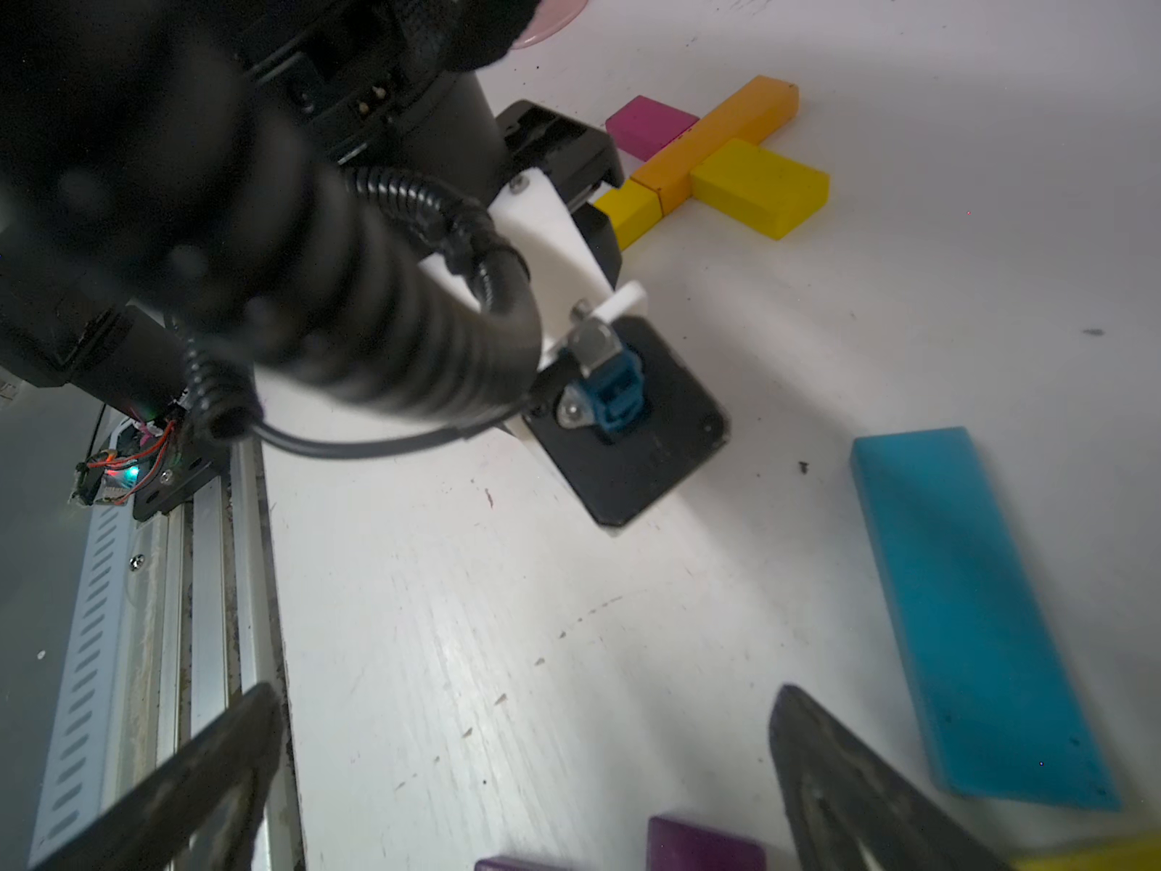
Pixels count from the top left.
What does the short yellow block at <764, 189> measure across? Use inches. Answer in JSON.
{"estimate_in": 1.4}
Looking at this picture, how long is the short yellow block at <764, 189>? Use inches. Answer in JSON.
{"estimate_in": 2.4}
What's the camera's distance to the short yellow block at <764, 189>? Use inches. Answer in JSON.
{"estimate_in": 9.1}
